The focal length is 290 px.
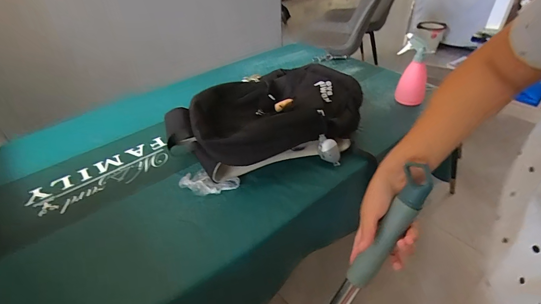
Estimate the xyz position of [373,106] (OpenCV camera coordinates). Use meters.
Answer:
(0.330, -0.146, 0.937)

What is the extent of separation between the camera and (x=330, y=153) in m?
0.700

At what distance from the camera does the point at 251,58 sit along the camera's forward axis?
1.255 m

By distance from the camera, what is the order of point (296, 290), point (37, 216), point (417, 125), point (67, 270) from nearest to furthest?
point (417, 125) < point (67, 270) < point (37, 216) < point (296, 290)

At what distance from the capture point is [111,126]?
103.3 cm

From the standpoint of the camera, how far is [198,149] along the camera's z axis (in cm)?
62.8

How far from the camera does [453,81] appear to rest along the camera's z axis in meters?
0.387

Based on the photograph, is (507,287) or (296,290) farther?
(296,290)

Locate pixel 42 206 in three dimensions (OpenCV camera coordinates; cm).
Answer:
(-52.1, 12.4, 66.6)

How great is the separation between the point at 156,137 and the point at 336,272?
878mm

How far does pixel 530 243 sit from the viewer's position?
21.3cm

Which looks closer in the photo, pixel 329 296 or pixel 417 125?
pixel 417 125

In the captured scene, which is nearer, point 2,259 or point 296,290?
point 2,259

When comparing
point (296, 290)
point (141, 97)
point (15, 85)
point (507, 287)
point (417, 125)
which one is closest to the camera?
point (507, 287)

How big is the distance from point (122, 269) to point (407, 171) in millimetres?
524

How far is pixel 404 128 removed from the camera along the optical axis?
88.7cm

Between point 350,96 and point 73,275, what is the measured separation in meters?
0.747

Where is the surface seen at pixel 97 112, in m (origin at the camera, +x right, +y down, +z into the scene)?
(-0.587, -0.134, 0.988)

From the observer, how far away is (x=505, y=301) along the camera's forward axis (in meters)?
0.225

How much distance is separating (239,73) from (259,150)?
671 millimetres

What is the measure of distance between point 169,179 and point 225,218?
0.195 metres

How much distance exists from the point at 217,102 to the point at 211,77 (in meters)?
0.486

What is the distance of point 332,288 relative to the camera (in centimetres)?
116.6
